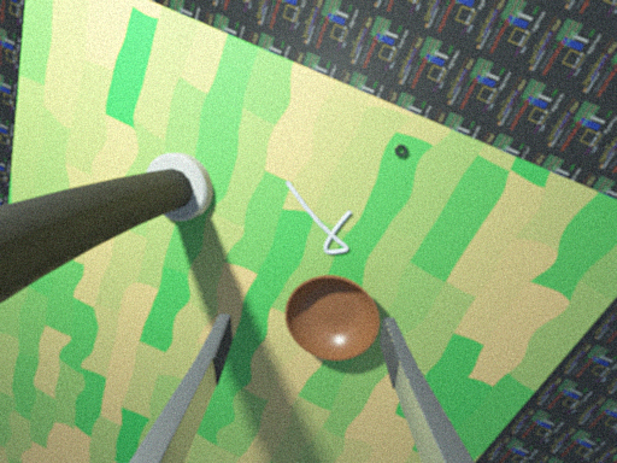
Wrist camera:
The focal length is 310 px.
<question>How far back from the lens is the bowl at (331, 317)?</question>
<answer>44.5 cm</answer>
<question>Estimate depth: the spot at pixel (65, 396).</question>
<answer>59.7 cm</answer>
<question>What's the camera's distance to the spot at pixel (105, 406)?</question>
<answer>58.5 cm</answer>
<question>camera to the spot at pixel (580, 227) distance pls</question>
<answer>36.1 cm</answer>
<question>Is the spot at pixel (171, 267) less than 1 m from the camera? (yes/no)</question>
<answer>yes</answer>
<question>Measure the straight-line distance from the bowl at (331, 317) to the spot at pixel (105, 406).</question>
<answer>47.9 cm</answer>
